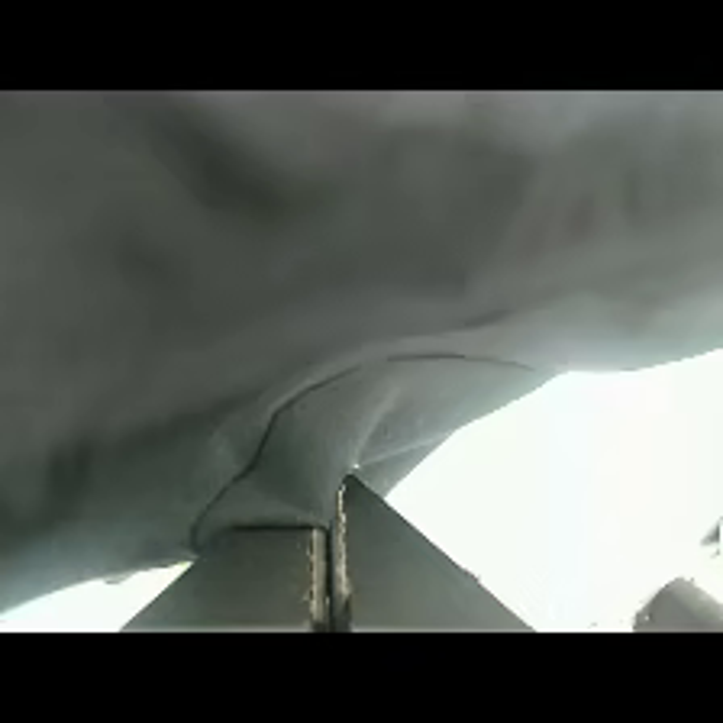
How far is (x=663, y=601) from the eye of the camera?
0.71 metres

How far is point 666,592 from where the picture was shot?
2.336ft

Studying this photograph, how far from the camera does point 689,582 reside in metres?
0.72

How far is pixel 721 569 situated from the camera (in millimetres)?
814
